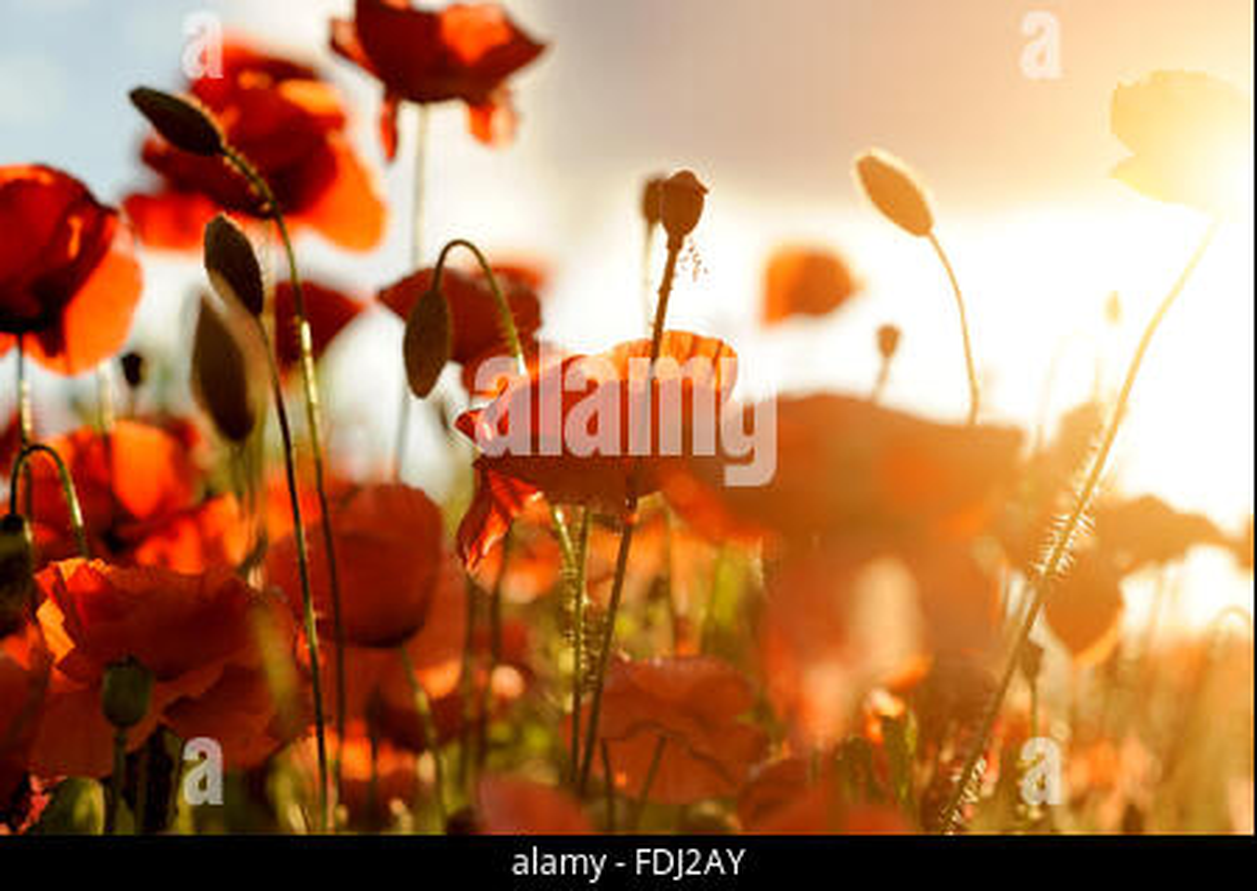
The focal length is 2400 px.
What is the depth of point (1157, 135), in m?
0.472
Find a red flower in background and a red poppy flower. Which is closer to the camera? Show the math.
Red flower in background: pixel (560, 453), depth ~ 46.6 cm
Red poppy flower: pixel (856, 479), depth ~ 40.6 cm
Compare the depths: 40.6 < 46.6
Answer: red poppy flower
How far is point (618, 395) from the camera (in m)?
0.458
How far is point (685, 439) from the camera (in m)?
0.455
